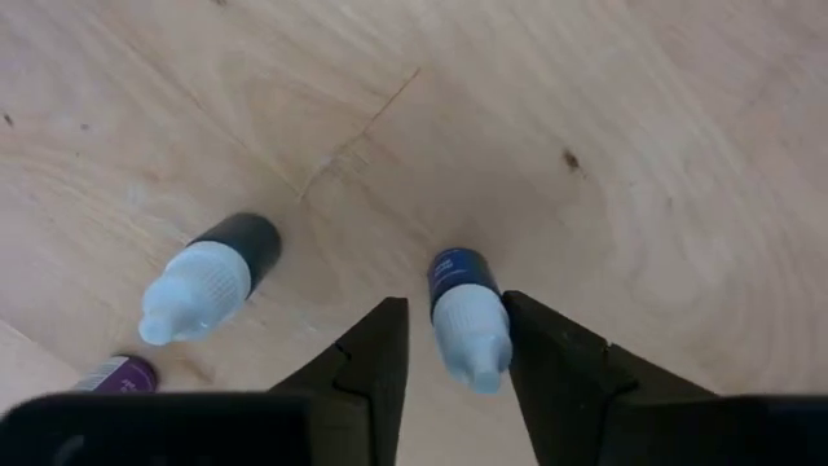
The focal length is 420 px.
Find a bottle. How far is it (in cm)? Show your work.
Location: (197, 295)
Opposite edges: (178, 252), (236, 310)
Apparent size = sqrt((236 - 178)^2 + (310 - 252)^2) = 82 px
True size ≈ 1.7 cm
Distance from the camera = focal length * true size / apparent size = 420 * 1.7 / 82 = 8.7 cm
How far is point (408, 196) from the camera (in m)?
0.118
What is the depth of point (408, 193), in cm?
11.8
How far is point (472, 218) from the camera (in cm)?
12.1
